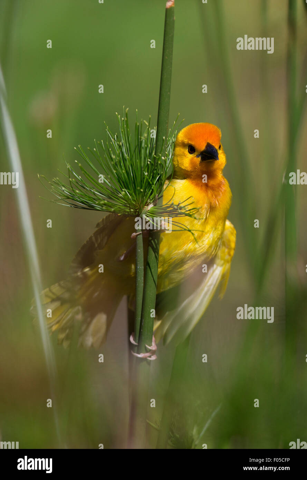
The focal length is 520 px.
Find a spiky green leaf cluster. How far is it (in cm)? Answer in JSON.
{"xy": [122, 173], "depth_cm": 26.2}
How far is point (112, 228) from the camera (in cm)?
38.9
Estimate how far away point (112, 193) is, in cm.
26.9
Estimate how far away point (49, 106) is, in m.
0.371
